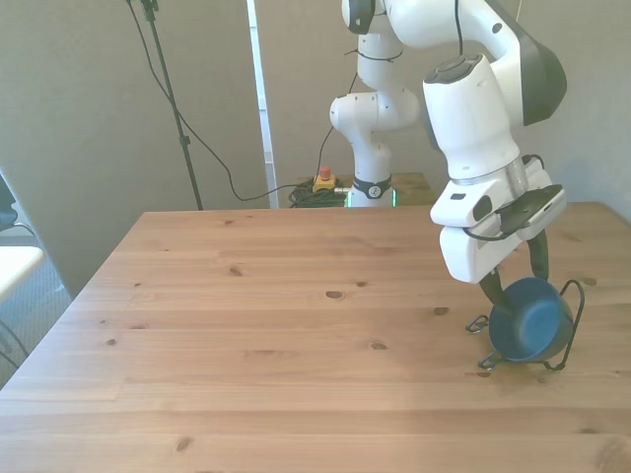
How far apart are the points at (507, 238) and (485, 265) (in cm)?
5.0
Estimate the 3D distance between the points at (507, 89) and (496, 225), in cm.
17.4
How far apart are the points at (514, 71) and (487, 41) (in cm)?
11.9
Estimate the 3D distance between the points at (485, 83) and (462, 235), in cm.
17.4
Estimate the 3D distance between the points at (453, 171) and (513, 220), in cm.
10.8
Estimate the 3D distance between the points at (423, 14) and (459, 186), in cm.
30.9
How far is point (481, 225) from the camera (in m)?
0.475
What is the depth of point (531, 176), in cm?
52.2
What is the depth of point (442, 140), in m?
0.476
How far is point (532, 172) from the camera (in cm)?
52.3
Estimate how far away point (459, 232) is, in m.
0.476
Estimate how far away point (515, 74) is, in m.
0.492
